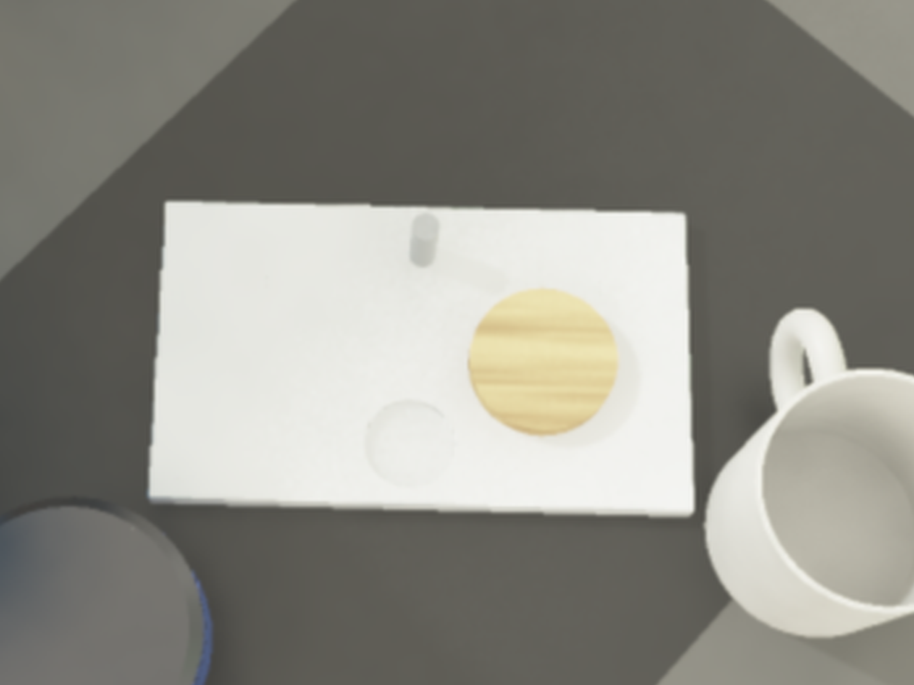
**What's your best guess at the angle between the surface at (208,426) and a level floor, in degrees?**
0

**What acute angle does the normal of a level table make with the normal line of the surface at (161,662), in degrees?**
0

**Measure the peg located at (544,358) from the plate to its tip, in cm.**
0.8

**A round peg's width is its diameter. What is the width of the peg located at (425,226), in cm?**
0.9

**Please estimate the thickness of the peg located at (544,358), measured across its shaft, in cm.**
4.9

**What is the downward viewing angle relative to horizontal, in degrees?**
72

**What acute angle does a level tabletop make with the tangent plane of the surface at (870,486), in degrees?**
0

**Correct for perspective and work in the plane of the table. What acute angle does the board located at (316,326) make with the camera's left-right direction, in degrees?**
0

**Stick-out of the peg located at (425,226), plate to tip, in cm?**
2.5

